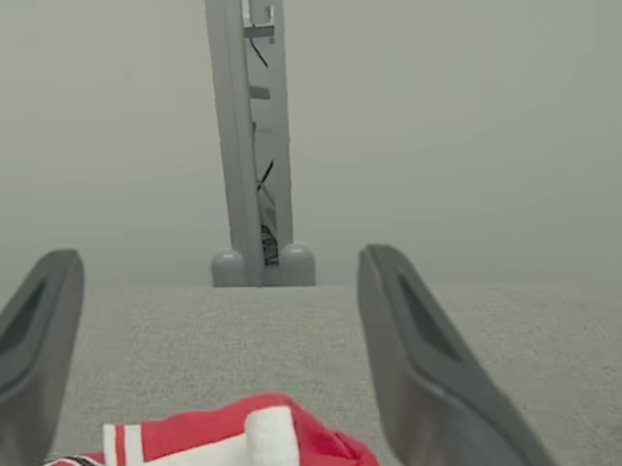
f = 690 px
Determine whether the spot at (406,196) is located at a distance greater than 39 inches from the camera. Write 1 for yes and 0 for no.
0

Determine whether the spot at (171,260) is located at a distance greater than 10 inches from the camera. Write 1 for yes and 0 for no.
1

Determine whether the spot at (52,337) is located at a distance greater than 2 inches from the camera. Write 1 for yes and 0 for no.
1

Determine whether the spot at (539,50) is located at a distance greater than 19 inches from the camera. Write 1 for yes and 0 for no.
1

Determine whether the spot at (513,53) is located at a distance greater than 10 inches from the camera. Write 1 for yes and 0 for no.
1

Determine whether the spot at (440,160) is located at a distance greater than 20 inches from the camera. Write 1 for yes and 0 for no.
1

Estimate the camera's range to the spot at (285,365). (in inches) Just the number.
15.1

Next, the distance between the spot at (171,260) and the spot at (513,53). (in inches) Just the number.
16.4

